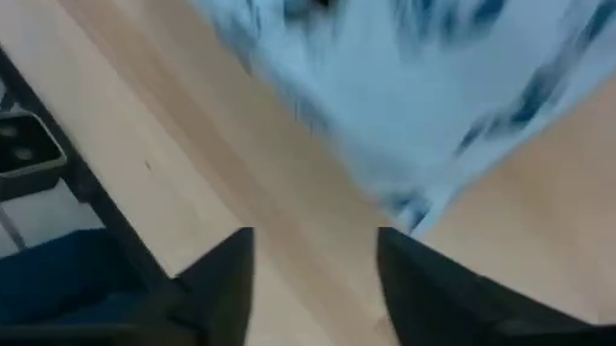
Estimate the distance from the camera to the spot at pixel [243, 157]. Answer: 0.199 meters
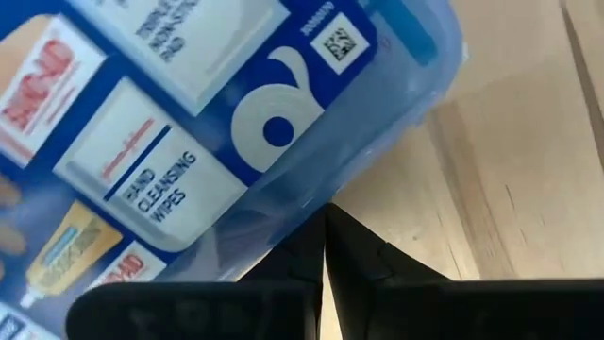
Estimate the distance from the camera to the spot at pixel [284, 319]. Answer: 0.035 meters
